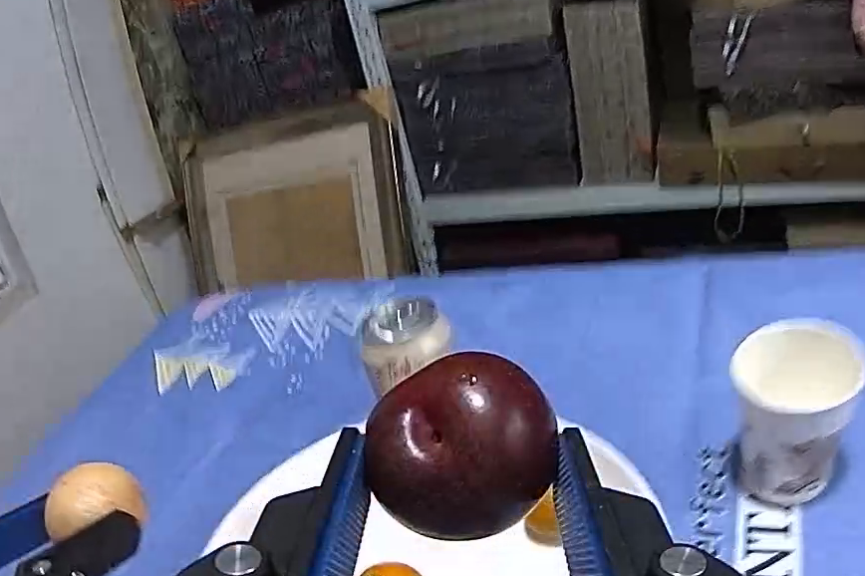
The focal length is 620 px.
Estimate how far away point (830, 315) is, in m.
0.421
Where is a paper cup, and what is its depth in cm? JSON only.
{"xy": [799, 377], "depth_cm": 28.7}
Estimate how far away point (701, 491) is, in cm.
32.5
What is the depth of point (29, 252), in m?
1.190
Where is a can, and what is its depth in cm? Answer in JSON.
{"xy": [401, 336], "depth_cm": 39.3}
